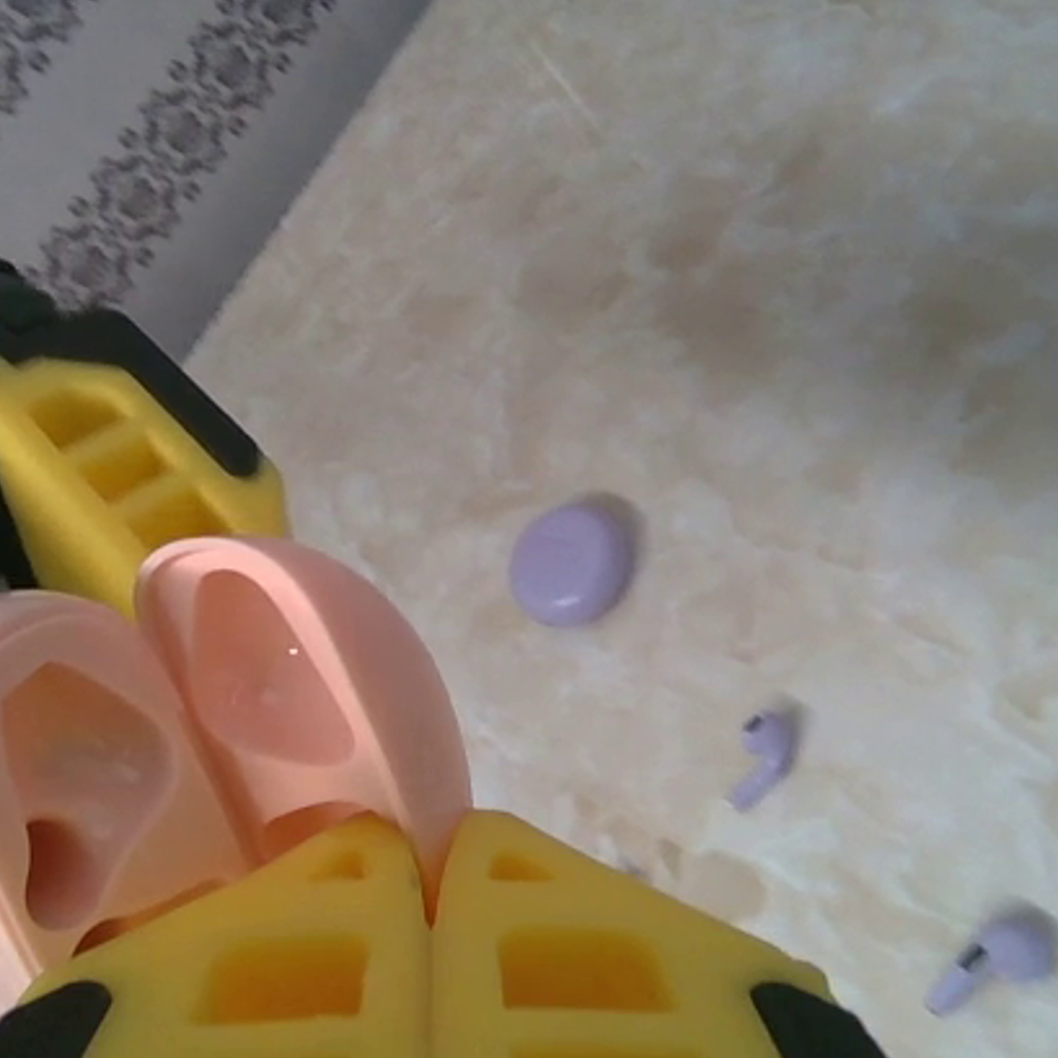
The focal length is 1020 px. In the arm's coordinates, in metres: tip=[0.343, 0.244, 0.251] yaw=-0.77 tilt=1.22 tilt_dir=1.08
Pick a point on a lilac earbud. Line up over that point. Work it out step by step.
Lilac earbud: at (1017, 942)
Where the gripper would land: (436, 871)
Error right in the picture ≈ 0.008 m
Error up in the picture ≈ 0.039 m, after correcting for the viewing angle (in raw pixels, the point is below the landing spot)
Picture right, in the arm's axes = (cos(yaw), sin(yaw)) = (cos(-0.77), sin(-0.77)) = (0.718, -0.696)
Picture up, in the arm's axes = (-sin(yaw), cos(yaw)) = (0.696, 0.718)
Move = error right · picture right + error up · picture up = 0.008 · (0.718, -0.696) + 0.039 · (0.696, 0.718) = (0.033, 0.022) m
Goal = tip + move = (0.343, 0.244) + (0.033, 0.022) = (0.376, 0.266) m
Length of the move = √(0.033² + 0.022²) = 0.040 m
Lined up to begin with (within 0.02 m)? 0.040 ≥ 0.02, so no
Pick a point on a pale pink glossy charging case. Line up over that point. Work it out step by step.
Pale pink glossy charging case: at (63, 772)
Where the gripper would land: (436, 871)
Error right in the picture ≈ -0.017 m
Error up in the picture ≈ 0.005 m
Picture right, in the arm's axes = (cos(yaw), sin(yaw)) = (cos(-0.77), sin(-0.77)) = (0.718, -0.696)
Picture up, in the arm's axes = (-sin(yaw), cos(yaw)) = (0.696, 0.718)
Move = error right · picture right + error up · picture up = -0.017 · (0.718, -0.696) + 0.005 · (0.696, 0.718) = (-0.009, 0.015) m
Goal = tip + move = (0.343, 0.244) + (-0.009, 0.015) = (0.334, 0.259) m
Length of the move = √((-0.009)² + 0.015²) = 0.017 m
Lined up to begin with (within 0.02 m)? 0.017 < 0.02, so yes
